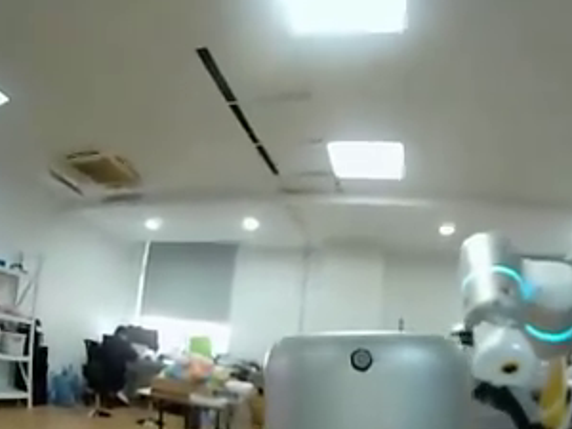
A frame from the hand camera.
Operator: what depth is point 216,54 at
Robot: 2.32 meters
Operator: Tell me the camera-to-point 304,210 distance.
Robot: 4.36 meters
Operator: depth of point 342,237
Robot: 5.06 meters
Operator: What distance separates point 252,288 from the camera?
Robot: 5.39 meters
